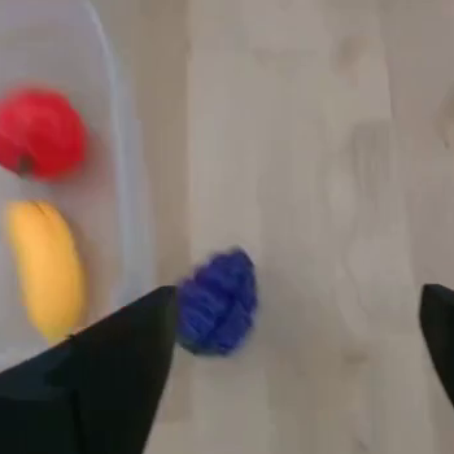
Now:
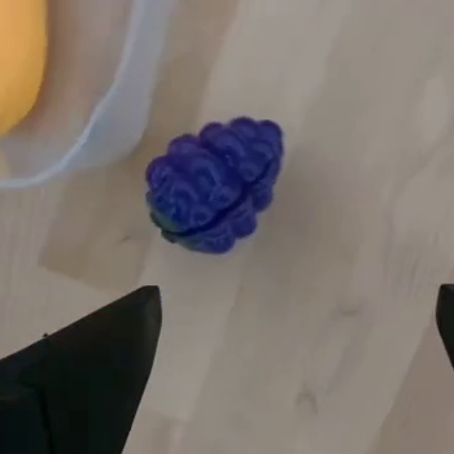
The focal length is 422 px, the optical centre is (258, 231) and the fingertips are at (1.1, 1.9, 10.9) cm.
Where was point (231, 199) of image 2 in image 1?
[224, 308]
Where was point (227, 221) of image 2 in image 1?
[228, 323]
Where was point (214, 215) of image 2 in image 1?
[215, 321]
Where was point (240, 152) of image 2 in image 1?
[221, 276]
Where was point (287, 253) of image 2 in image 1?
[287, 337]
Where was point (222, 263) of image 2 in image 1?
[241, 362]
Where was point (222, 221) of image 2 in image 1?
[223, 324]
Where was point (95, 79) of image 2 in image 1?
[116, 273]
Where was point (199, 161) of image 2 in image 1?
[199, 292]
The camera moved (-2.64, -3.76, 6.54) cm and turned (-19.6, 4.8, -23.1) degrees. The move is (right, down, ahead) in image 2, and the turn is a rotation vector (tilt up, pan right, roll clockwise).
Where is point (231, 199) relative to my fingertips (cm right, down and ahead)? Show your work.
In image 1: (224, 308)
Lens distortion: small
Corrected for the turn = (224, 308) rotated by (19.6, -4.8, 23.1) degrees = (190, 139)
Shift in y = 139 − 199 = -60 px
Pixels from centre = 139 − 231 = -92 px
Depth = (focal length × move down − pixels from centre × move ahead) ÷ shift = (422 × (-3.76) − (-92) × 6.54) ÷ (-60) = (-1586.72 − (-601.68)) ÷ (-60) = -985.04 ÷ (-60) = 16.4 cm
Right of the camera = (x − centre x) × depth ÷ focal length = (231 − 258) × 16.4 ÷ 422 = -1.0 cm
Down from the camera = (y − centre y) × depth ÷ focal length = (199 − 231) × 16.4 ÷ 422 = -1.2 cm
Offset = (right, down, depth) − fingertips = (-1.0, -1.2, 16.4) − (1.1, 1.9, 10.9) = (-2.1, -3.1, 5.5) cm
Between the fingers? no
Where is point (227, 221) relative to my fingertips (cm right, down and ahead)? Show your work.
In image 1: (228, 323)
Lens distortion: small
Corrected for the turn = (228, 323) rotated by (19.6, -4.8, 23.1) degrees = (188, 155)
Shift in y = 155 − 221 = -66 px
Pixels from centre = 155 − 231 = -76 px
Depth = (focal length × move down − pixels from centre × move ahead) ÷ shift = (422 × (-3.76) − (-76) × 6.54) ÷ (-66) = (-1586.72 − (-497.04)) ÷ (-66) = -1089.68 ÷ (-66) = 16.5 cm
Right of the camera = (x − centre x) × depth ÷ focal length = (227 − 258) × 16.5 ÷ 422 = -1.2 cm
Down from the camera = (y − centre y) × depth ÷ focal length = (221 − 231) × 16.5 ÷ 422 = -0.4 cm
Offset = (right, down, depth) − fingertips = (-1.2, -0.4, 16.5) − (1.1, 1.9, 10.9) = (-2.3, -2.3, 5.6) cm
Between the fingers? no
